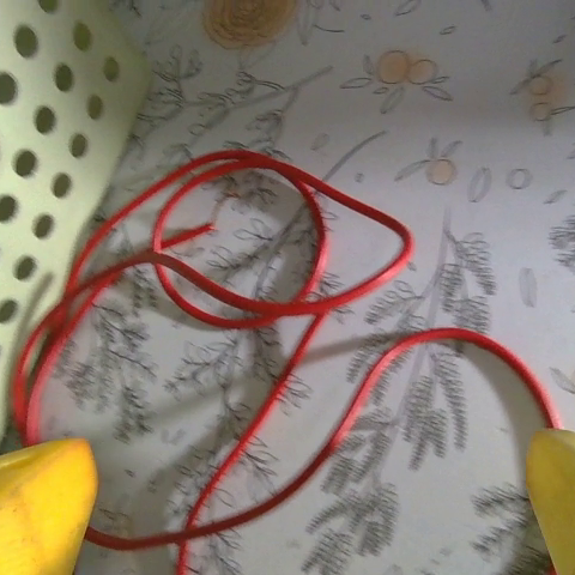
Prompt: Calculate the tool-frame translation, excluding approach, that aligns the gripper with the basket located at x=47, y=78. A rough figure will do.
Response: Left by 8 cm / up by 7 cm

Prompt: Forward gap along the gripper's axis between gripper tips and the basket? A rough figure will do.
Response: 8 cm

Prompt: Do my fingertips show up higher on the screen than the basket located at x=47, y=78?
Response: No

